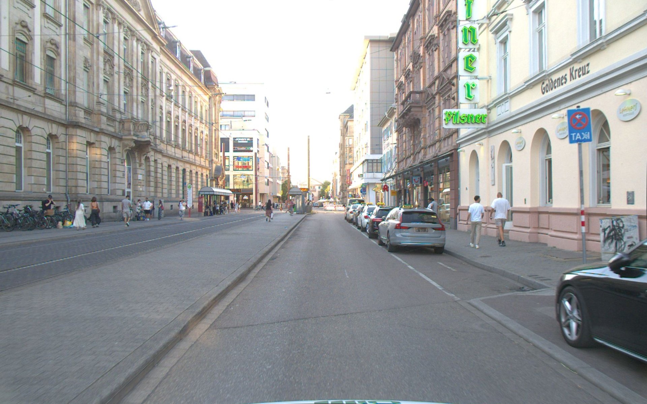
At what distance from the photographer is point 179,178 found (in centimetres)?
6484

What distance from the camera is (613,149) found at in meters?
13.8

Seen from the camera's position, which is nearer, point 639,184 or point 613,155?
point 639,184

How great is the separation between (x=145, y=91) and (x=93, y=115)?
463 inches

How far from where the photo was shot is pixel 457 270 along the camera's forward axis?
13372 mm

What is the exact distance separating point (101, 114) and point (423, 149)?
23280mm

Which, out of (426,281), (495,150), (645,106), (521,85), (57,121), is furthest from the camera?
(57,121)

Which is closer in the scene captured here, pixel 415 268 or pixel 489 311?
pixel 489 311

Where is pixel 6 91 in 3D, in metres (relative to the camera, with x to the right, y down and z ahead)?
(-17.23, -5.48, 29.08)

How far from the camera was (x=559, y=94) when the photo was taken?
54.2ft

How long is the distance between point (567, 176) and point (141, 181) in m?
39.4

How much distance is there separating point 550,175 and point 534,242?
2.31 meters

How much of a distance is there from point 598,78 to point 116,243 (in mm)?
16833

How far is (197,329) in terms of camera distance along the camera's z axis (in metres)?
6.57

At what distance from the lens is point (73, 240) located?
73.3 feet

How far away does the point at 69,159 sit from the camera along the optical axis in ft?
118

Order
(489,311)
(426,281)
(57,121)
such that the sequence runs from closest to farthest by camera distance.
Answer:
(489,311) < (426,281) < (57,121)

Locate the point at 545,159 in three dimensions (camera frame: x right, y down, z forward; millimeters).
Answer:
(7471, -1283, 18774)

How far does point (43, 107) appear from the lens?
1301 inches

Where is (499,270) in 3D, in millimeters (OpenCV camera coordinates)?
(4271, 1705, 13620)

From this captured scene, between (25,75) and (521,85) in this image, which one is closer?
(521,85)

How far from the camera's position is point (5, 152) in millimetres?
28758

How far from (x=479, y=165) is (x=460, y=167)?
1.86 meters
